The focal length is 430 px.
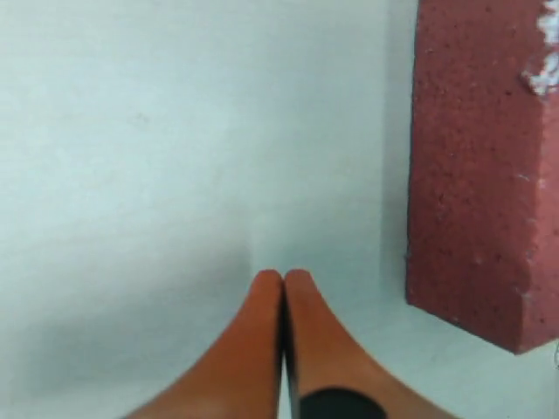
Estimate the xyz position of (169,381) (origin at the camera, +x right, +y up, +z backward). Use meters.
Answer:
(-0.034, -0.060, -0.136)

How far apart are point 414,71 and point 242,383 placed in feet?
0.438

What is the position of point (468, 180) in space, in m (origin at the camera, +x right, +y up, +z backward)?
(0.065, 0.003, -0.148)

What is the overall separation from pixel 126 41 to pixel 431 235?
0.124 meters

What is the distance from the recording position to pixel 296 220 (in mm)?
149

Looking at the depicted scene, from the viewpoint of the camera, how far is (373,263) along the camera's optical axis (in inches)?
6.68

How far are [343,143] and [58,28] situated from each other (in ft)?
0.307

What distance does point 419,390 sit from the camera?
19.4 cm

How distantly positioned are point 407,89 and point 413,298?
0.276ft

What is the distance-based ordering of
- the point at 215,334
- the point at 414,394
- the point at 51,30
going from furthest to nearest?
the point at 215,334, the point at 51,30, the point at 414,394

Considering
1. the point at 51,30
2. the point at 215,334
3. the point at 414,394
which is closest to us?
the point at 414,394

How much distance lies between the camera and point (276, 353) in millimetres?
83

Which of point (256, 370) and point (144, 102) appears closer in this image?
point (256, 370)

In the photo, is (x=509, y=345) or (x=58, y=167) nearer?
(x=58, y=167)

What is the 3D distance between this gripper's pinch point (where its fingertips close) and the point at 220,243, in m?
0.030

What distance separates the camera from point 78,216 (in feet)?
0.381

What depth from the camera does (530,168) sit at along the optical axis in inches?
5.12

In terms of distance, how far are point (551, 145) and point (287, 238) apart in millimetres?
85

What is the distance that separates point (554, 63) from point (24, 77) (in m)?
0.141

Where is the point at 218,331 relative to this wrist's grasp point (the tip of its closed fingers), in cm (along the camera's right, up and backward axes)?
(-2.1, -1.5, -2.2)

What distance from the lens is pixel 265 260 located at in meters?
0.146

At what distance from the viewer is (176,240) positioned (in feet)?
0.426

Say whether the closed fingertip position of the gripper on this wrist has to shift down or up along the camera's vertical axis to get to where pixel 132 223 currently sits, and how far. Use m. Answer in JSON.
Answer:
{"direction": "up", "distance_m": 0.022}

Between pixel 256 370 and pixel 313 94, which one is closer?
pixel 256 370

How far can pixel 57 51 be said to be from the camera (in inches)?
4.24

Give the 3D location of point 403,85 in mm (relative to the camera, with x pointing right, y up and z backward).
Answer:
(47, 40, -163)

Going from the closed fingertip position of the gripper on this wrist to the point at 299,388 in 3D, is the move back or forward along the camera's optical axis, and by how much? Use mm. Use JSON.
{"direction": "back", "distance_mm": 54}
